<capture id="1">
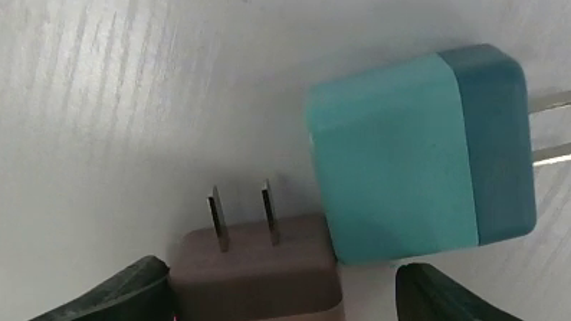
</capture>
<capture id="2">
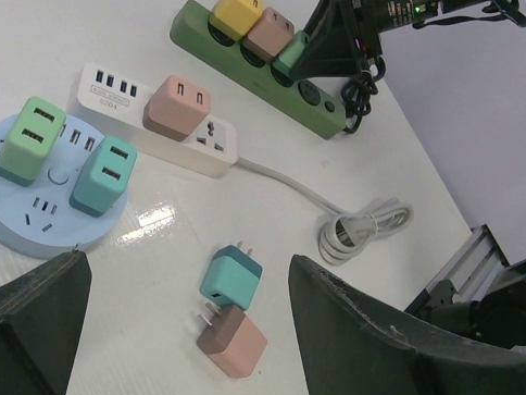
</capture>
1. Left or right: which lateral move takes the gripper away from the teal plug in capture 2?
Right.
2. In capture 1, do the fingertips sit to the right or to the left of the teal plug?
Left.
